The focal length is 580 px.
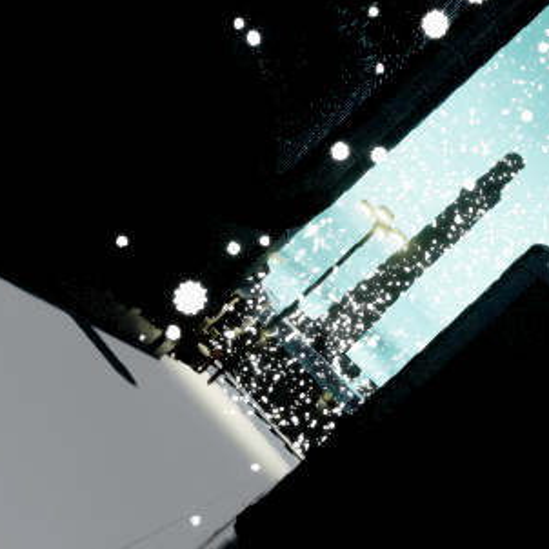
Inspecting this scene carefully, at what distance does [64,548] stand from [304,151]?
35.5 ft

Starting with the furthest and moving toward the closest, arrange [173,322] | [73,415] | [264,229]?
[173,322]
[264,229]
[73,415]

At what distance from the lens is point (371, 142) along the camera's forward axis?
10.5 meters

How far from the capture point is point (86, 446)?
17.9 feet

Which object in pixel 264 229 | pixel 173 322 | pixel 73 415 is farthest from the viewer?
pixel 173 322

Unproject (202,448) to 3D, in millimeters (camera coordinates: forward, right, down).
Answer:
(10989, -1432, 3377)

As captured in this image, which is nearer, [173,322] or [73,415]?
[73,415]

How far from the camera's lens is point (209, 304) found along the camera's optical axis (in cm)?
1554

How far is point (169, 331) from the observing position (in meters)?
6.94

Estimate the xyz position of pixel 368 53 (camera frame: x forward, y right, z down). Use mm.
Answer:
(12011, 1755, -4317)

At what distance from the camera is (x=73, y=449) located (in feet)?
16.7

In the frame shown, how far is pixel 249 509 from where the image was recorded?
155 inches

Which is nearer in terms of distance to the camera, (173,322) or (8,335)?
(8,335)

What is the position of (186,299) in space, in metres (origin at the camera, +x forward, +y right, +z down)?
(2.43, -0.38, 0.11)

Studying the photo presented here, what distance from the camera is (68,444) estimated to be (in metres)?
5.08

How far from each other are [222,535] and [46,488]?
471 cm

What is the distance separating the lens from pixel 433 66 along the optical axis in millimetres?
10724

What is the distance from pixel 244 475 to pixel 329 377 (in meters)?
48.2

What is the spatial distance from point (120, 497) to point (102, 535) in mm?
977

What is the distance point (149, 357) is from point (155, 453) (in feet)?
23.9

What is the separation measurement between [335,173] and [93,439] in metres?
6.38

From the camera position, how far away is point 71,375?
7.01 m
